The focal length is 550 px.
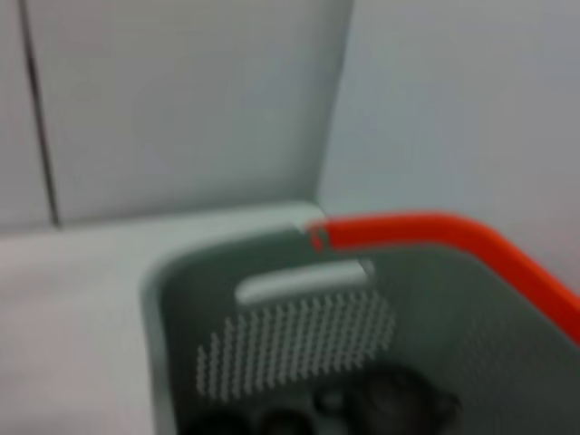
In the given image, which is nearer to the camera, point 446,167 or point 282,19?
point 446,167

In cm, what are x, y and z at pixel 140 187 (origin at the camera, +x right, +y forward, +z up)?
(-18.2, 64.9, 3.9)

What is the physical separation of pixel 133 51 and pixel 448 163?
1.059 feet

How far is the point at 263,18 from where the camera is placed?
0.58 m

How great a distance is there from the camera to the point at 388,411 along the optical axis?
0.43 m

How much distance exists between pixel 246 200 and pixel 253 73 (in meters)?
0.18

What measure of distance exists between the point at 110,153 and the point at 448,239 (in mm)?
383

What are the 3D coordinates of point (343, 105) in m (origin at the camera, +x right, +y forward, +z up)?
(0.058, 0.655, 0.137)

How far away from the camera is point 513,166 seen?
17.14 inches

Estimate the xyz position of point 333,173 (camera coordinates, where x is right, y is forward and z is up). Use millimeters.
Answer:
(49, 708, 60)

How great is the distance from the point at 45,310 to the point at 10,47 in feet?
0.80

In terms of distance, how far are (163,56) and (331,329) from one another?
1.060 feet

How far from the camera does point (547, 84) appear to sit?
1.302 feet

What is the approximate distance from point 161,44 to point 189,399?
343 millimetres

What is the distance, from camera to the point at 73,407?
1.476 ft

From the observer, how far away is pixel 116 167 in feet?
2.03

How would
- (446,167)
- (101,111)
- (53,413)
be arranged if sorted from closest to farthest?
(53,413) < (446,167) < (101,111)

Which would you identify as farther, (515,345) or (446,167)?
(446,167)

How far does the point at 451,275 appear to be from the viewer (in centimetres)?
41.6

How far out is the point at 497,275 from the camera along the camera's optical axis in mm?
385

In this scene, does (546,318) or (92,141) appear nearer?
(546,318)

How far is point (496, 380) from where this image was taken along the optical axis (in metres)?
0.41

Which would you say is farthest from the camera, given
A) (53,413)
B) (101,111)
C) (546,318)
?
(101,111)
